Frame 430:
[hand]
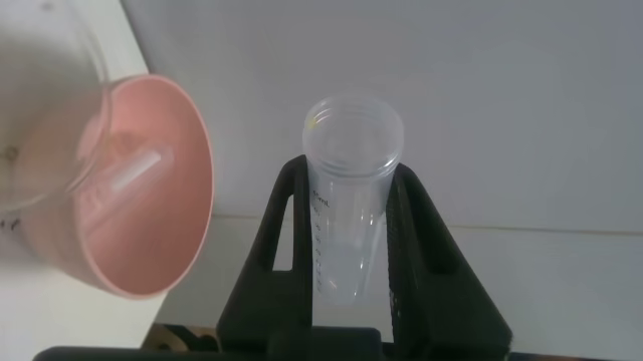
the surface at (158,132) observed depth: 25.6 cm
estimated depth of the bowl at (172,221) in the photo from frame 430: 26.8 cm
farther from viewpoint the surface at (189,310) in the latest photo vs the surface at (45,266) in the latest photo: the surface at (189,310) in the latest photo
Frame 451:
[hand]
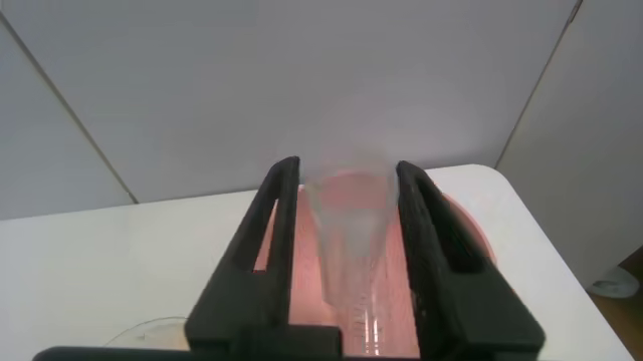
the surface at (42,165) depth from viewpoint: 28.7 cm
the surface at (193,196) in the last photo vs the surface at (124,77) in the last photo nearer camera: the surface at (124,77) in the last photo
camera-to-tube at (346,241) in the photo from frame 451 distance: 25.1 cm
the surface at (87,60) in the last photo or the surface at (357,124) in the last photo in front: the surface at (87,60) in the last photo
